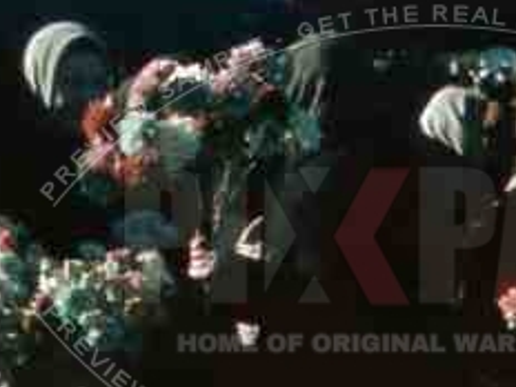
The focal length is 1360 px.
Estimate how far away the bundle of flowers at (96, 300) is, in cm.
321.5
